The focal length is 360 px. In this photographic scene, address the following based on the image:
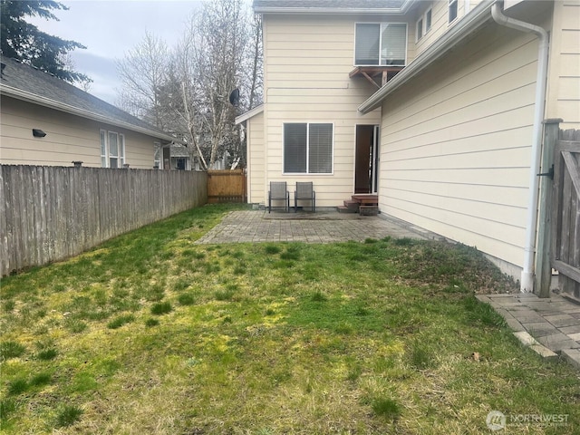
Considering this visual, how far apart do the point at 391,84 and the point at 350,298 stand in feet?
16.2

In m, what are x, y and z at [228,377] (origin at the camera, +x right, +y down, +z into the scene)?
(-0.40, 1.04, 2.36)

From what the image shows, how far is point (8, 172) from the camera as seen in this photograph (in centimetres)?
462

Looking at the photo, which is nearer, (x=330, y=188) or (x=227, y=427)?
(x=227, y=427)

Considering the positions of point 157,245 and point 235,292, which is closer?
point 235,292

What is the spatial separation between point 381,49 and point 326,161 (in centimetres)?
369

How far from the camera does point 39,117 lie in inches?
306

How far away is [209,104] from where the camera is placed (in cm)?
1983

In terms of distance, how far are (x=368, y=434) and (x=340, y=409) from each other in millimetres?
231

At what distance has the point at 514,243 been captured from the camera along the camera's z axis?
3967 millimetres

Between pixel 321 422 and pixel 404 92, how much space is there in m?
7.36

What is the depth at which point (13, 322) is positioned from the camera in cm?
328

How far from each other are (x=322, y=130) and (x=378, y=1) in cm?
401

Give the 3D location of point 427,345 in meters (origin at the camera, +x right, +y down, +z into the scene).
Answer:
(1.02, 0.95, 2.70)

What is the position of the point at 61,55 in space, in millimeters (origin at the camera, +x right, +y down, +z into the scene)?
(-12866, -9095, 20438)

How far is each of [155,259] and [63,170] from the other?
2083 millimetres

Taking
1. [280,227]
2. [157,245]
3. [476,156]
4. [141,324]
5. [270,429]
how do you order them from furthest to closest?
1. [280,227]
2. [157,245]
3. [476,156]
4. [141,324]
5. [270,429]

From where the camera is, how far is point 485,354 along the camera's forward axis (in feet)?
8.35

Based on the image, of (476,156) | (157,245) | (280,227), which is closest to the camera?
(476,156)

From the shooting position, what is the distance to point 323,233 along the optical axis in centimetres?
727

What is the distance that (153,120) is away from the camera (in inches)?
900

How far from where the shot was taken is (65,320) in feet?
11.0

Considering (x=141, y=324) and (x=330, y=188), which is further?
(x=330, y=188)
